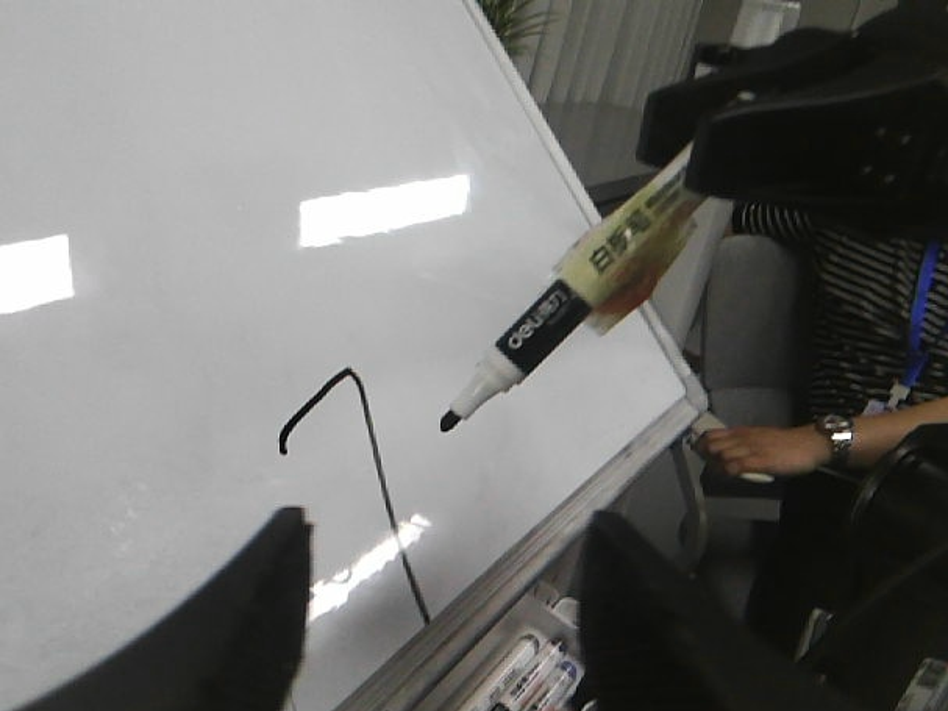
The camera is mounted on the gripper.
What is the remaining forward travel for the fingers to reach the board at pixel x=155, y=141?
About 0.248 metres
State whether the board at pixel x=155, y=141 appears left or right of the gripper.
Left
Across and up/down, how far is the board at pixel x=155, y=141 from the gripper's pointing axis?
Left: 0.123 metres; up: 0.036 metres
